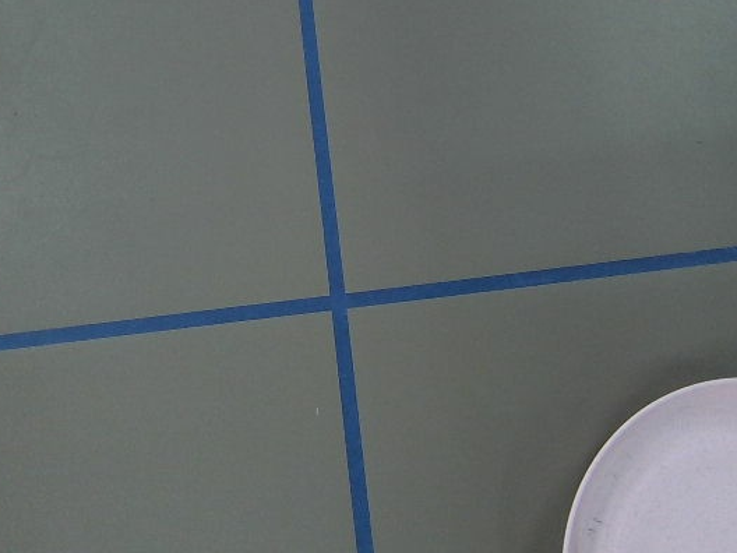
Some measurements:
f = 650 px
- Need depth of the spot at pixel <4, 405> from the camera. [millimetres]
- 414 millimetres.
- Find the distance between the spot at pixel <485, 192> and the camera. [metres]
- Its depth is about 0.433 metres.
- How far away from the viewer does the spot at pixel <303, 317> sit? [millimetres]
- I'd estimate 420 millimetres.
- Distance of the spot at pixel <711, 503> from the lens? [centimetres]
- Looks like 38.7 centimetres.
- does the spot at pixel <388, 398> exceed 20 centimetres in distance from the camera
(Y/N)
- Y
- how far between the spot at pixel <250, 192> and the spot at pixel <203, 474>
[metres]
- About 0.183 metres apart.
